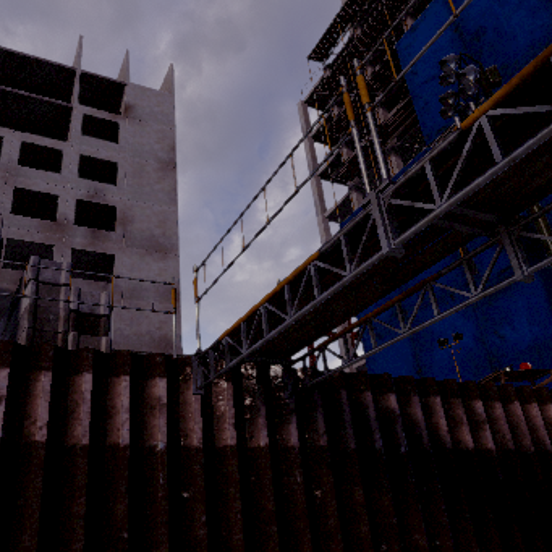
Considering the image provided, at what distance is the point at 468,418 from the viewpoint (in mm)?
9668

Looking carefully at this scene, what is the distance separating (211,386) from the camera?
291 inches

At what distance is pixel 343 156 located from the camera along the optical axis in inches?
1527

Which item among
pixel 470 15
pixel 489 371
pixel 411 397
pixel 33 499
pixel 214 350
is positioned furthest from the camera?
pixel 470 15

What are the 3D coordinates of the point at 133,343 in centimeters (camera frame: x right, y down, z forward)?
(-916, 436, 3207)

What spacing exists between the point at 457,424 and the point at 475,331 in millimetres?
16269

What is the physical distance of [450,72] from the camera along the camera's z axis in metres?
18.0

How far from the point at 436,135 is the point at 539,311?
11.2 meters

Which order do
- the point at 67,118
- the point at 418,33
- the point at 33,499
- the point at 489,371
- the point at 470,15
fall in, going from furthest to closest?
the point at 67,118
the point at 418,33
the point at 470,15
the point at 489,371
the point at 33,499

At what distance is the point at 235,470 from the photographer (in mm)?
6855

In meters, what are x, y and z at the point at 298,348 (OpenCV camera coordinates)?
(0.29, 1.05, 7.45)

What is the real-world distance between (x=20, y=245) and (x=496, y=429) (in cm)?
3140

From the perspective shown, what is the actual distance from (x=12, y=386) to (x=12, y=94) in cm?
3764

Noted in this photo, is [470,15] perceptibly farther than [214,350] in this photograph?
Yes

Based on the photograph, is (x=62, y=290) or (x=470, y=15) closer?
(x=62, y=290)

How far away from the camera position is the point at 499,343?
76.8 ft

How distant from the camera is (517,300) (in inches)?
906

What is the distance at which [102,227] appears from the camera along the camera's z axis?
39.0 metres

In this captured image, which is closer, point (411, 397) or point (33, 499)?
point (33, 499)

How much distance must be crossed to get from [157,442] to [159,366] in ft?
3.34

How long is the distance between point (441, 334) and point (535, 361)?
4.93 metres

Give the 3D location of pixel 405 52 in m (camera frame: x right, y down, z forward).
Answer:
(7.41, -13.09, 31.73)

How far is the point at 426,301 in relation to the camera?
2735 cm
